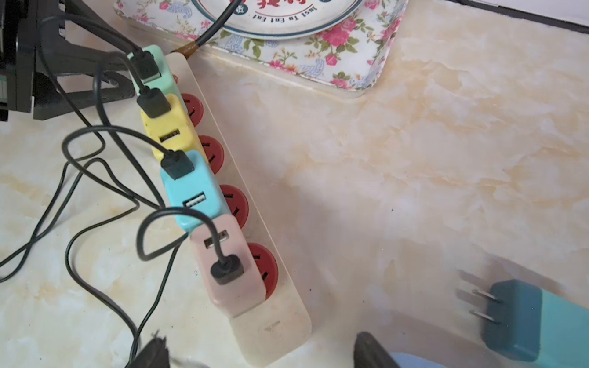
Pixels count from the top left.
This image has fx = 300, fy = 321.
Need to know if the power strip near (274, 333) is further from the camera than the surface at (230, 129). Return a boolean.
false

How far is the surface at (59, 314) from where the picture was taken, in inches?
7.7 in

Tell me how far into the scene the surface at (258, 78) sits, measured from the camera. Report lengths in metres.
0.293 m

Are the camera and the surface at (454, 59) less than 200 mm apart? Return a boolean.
false

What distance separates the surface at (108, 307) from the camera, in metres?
0.198 m

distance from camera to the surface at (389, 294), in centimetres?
21.6 cm

